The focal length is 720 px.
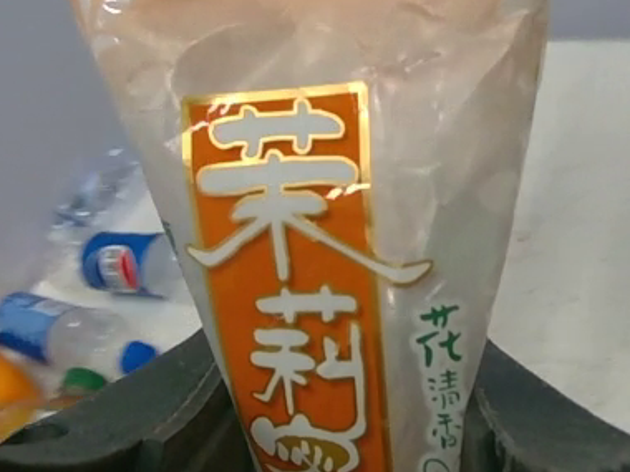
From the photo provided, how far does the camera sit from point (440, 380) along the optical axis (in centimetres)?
8.1

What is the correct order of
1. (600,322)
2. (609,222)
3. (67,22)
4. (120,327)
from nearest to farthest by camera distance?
(600,322) → (609,222) → (120,327) → (67,22)

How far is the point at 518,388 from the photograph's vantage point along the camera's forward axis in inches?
3.50

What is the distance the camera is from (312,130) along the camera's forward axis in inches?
2.98

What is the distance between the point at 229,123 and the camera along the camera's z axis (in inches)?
3.04

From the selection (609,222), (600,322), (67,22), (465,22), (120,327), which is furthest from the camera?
(67,22)

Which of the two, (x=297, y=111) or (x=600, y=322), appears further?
(x=600, y=322)

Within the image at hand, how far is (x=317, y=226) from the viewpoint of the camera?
77mm

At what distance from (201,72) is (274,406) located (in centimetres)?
3.9

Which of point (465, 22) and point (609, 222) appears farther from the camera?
point (609, 222)

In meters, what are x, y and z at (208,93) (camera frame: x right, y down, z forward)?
(-0.011, -0.015, 0.078)

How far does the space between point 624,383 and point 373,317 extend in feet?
1.406

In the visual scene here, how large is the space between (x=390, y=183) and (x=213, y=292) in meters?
0.024

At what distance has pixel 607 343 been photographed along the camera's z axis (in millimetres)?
474

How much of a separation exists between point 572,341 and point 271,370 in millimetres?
445

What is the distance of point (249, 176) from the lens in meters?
0.077

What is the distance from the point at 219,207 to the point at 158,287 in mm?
591

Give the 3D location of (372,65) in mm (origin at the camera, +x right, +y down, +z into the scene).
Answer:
(6, -18, 76)

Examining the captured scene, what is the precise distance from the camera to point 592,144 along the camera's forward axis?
597 mm

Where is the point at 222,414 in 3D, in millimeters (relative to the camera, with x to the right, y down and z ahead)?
(-11, 22, 90)

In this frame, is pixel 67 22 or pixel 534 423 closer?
pixel 534 423

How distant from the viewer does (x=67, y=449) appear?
0.066 m
